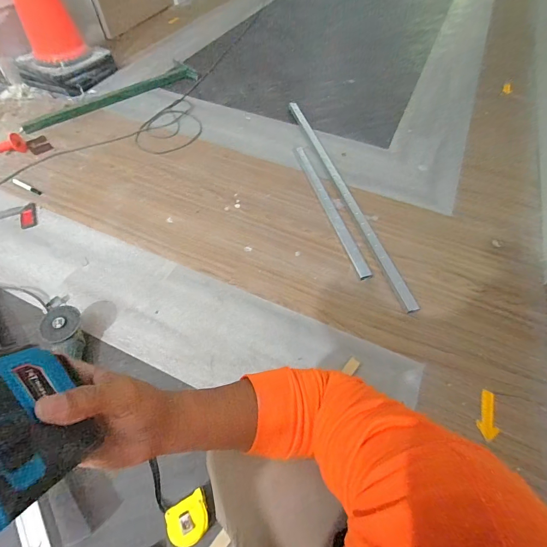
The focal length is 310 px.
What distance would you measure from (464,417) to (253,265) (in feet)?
2.28

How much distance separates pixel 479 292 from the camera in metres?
0.97

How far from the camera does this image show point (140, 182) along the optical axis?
1195mm

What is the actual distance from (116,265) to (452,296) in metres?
1.07

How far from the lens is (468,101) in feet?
4.88

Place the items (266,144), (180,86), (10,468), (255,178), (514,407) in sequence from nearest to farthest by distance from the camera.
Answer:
1. (10,468)
2. (514,407)
3. (255,178)
4. (266,144)
5. (180,86)

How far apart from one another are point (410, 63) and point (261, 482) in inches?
86.23

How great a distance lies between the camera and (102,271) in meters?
0.98

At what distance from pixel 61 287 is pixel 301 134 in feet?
3.52

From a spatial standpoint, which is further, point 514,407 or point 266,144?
point 266,144

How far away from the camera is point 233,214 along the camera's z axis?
1099 millimetres

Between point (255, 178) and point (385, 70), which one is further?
point (385, 70)

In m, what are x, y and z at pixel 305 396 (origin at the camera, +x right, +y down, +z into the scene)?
(0.038, 0.147, 0.371)

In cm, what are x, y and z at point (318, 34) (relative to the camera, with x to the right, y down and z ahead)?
(30.1, -160.0, 207.8)

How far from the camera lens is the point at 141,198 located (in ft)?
3.77

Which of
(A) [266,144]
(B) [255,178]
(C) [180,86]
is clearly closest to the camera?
(B) [255,178]

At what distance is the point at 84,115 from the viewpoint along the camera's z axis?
4.745 ft

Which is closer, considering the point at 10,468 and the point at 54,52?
the point at 10,468

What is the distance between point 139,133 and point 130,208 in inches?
18.42

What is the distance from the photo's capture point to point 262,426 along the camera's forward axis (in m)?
0.34

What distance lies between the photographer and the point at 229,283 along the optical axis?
96.2cm

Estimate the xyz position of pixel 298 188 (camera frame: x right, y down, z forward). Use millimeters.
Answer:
(95, -326, 1185)

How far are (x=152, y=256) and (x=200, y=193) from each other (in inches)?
12.29
